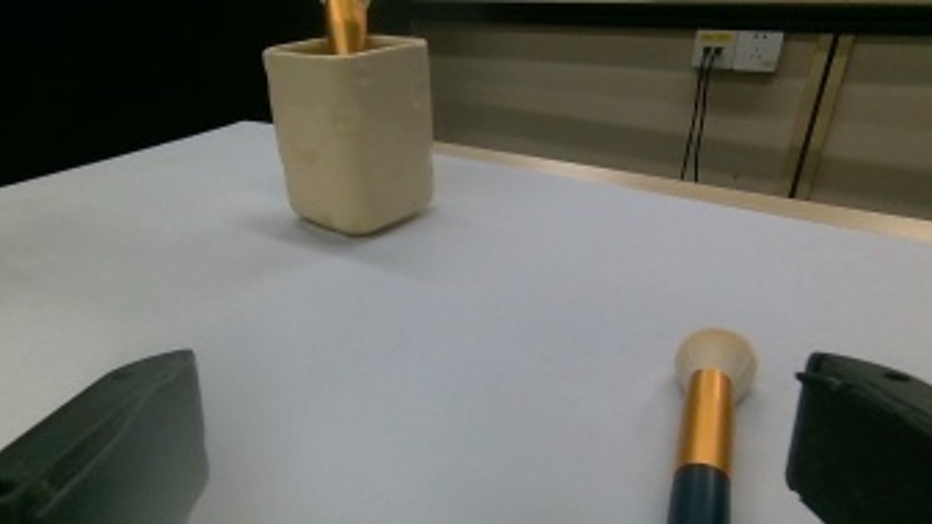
Prompt: is the cup @ (x=348, y=100) more than 4 cm across
Return a boolean.
Response: true

Prompt: left or right: which way does the cup @ (x=348, y=100) go to reach the dark handle @ (x=699, y=508)?
Response: right

Prompt: Seen in the photo, is the cup @ (x=348, y=100) positioned left or right of the makeup brush @ (x=715, y=354)?
Response: left

Prompt: Is the cup @ (x=348, y=100) farther from the camera or closer to it than the makeup brush @ (x=715, y=354)?
Response: farther

Prompt: Starting from the makeup brush @ (x=715, y=354), which way in the image do you go to reach the dark handle @ (x=699, y=508): up or down?
Response: down

Prompt: The dark handle @ (x=699, y=508) is staying where it is; to get the cup @ (x=348, y=100) there, must it go farther from the camera or closer to it?
Response: closer

